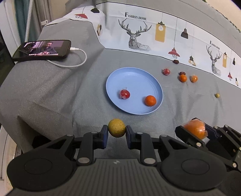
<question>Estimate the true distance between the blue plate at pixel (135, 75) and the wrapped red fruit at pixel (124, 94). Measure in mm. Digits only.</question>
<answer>116</answer>
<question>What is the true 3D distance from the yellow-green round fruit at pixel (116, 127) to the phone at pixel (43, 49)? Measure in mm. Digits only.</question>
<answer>249</answer>
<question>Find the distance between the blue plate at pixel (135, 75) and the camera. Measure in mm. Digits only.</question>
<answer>419</answer>
